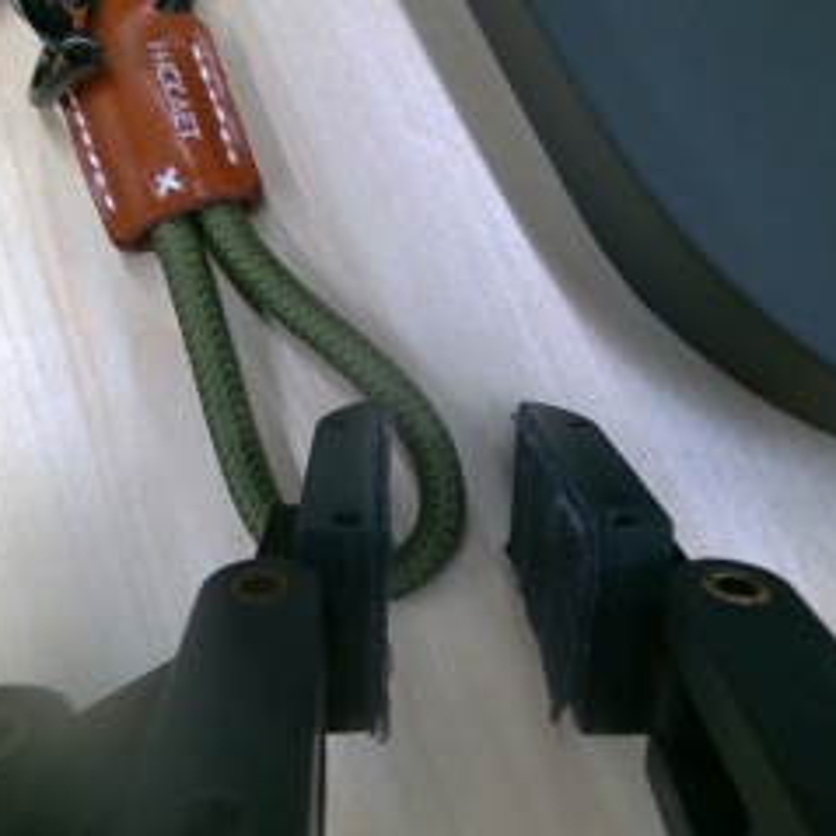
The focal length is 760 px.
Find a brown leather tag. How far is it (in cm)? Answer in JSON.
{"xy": [166, 159], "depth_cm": 11.5}
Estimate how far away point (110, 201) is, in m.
0.119
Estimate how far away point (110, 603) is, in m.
0.122
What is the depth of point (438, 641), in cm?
11.7
